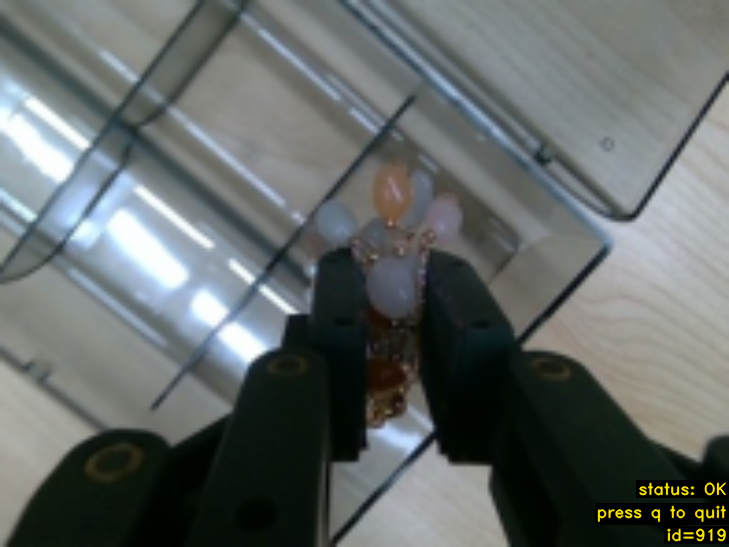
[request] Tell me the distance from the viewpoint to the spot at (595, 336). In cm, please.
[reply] 17.5
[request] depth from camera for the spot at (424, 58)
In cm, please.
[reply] 15.7
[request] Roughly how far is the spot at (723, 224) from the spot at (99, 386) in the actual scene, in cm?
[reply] 22.2
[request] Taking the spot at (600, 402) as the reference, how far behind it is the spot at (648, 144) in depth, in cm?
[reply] 10.0
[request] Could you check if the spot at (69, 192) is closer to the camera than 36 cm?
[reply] Yep
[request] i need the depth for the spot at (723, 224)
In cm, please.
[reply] 17.0
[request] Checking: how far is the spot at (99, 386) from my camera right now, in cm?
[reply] 17.1
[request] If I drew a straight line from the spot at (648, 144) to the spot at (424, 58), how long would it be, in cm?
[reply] 7.9
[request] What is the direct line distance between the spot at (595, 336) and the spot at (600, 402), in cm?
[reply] 12.1
